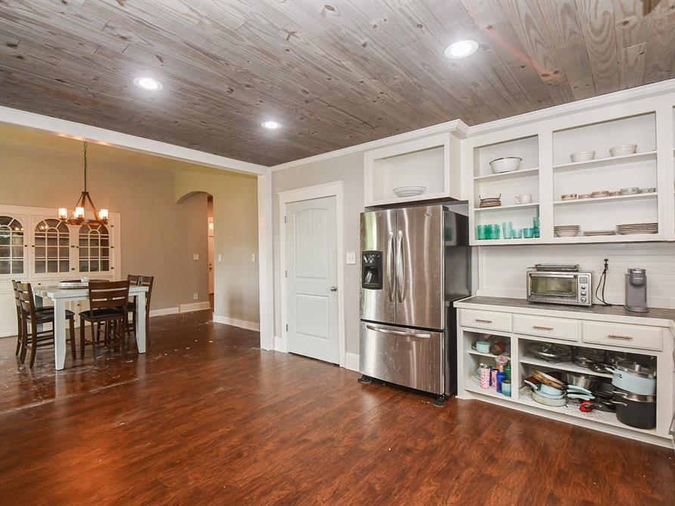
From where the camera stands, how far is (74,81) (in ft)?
7.96

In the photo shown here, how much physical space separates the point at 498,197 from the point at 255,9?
2487mm

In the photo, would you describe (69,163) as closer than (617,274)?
No

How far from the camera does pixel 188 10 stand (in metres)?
1.72

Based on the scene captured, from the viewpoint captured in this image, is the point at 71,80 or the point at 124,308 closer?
the point at 71,80

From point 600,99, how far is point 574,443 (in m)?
2.45

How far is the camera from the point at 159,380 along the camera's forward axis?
367cm

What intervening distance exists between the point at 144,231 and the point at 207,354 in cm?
373

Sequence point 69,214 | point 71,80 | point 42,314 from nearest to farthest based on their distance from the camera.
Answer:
point 71,80 → point 42,314 → point 69,214

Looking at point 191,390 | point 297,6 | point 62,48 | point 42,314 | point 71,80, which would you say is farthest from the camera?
point 42,314

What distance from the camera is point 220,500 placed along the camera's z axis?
1.89m

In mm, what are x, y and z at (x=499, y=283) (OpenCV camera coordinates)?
(1517, 282, 3346)

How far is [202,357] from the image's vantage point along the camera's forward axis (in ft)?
14.7

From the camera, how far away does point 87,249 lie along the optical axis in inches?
252

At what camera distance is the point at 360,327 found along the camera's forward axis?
3.66 meters

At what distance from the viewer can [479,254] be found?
346cm

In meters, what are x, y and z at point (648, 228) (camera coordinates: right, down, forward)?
(2.19, -0.17, 2.50)

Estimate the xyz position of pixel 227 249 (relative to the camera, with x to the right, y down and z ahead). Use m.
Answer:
(-2.03, -0.06, 6.74)

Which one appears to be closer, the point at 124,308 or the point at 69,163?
the point at 124,308

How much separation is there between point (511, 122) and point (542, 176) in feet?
1.83

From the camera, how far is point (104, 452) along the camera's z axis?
2349 mm

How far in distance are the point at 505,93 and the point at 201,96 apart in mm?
2216

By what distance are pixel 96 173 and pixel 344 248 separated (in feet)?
17.0
